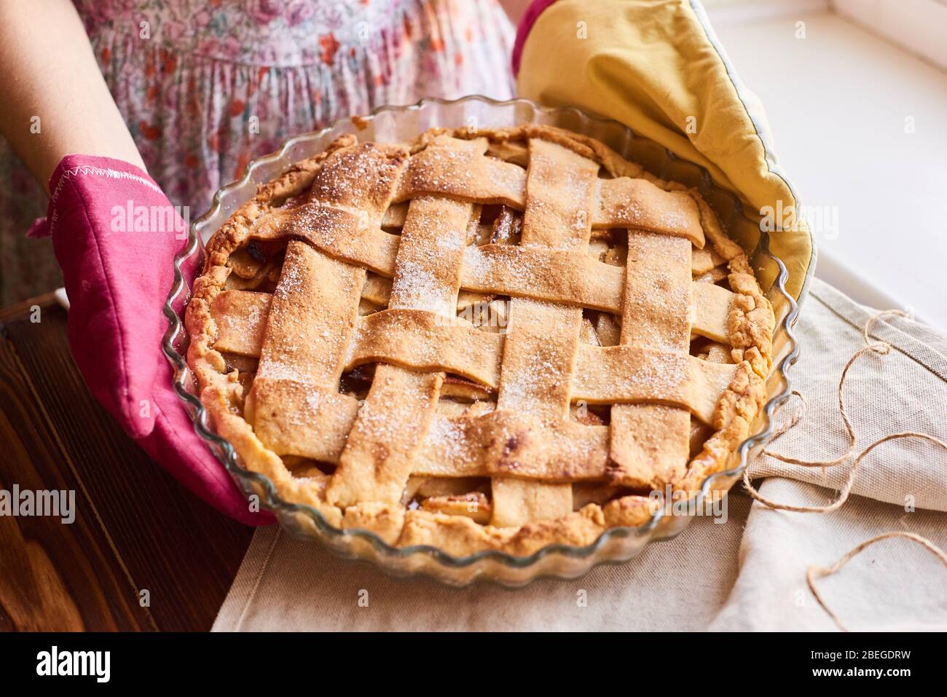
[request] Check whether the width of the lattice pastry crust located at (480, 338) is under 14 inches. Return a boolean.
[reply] true
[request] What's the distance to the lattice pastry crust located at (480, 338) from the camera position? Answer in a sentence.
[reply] The depth is 23.2 inches.
